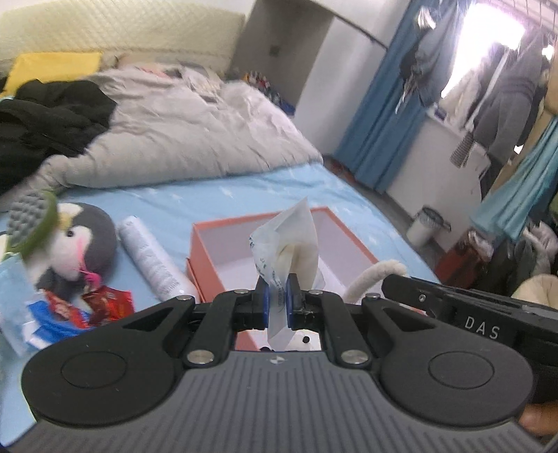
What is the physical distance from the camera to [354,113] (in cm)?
221.3

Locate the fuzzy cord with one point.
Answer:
[373,275]

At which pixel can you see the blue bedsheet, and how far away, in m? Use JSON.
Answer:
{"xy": [216, 194], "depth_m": 0.653}

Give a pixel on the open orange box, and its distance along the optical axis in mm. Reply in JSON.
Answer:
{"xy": [243, 220], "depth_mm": 460}

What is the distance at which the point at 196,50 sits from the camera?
1.464 m

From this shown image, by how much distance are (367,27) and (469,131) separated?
3.657 ft

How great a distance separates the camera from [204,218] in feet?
1.889

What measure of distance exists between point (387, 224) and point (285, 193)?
1.253ft

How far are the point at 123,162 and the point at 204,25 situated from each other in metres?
1.466

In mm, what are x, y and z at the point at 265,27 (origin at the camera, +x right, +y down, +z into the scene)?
(-91, -1464, 1605)

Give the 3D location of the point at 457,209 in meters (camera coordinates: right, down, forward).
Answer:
(1.488, -0.070, 1.801)

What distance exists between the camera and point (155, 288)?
1.265 feet

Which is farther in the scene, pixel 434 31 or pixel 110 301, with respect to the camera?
pixel 434 31

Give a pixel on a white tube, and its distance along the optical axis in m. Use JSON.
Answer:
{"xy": [153, 258], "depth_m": 0.398}

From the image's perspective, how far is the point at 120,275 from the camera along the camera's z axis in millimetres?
394

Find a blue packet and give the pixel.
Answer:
[21,313]

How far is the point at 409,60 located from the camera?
1.338 metres

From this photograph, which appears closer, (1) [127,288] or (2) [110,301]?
(2) [110,301]

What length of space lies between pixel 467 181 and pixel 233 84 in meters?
1.863

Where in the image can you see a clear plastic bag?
(291,240)

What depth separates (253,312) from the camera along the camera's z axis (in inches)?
3.72

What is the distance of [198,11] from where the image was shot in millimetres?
1272

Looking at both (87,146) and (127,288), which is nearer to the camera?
(127,288)
